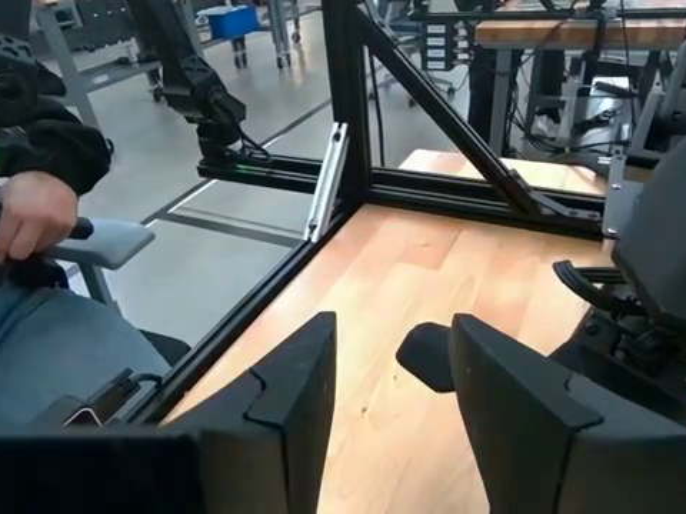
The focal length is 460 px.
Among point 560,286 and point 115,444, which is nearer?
point 115,444

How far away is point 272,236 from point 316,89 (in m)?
2.209

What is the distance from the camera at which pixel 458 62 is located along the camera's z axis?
183.7cm

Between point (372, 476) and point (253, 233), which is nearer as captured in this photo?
point (372, 476)

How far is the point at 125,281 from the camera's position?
6.537ft

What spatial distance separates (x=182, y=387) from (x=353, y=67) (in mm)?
380

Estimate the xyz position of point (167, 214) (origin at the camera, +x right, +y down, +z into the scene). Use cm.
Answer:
(-92.4, -22.3, 248.1)

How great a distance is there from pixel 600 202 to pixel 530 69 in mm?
2145

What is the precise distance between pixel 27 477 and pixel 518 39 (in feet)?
6.008

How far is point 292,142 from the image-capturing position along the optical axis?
9.928 ft

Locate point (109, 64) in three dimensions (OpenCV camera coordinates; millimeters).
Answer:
(-1887, -1553, 3782)

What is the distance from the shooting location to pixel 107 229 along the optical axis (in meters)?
0.691

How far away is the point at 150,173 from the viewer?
3.005 meters

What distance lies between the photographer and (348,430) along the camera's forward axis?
339 millimetres

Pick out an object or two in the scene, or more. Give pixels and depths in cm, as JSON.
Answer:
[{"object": "table", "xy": [372, 286], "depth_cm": 47.7}]

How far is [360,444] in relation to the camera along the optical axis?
32.9cm

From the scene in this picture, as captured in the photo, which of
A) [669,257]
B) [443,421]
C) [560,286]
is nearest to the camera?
[669,257]

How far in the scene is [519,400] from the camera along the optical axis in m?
0.070
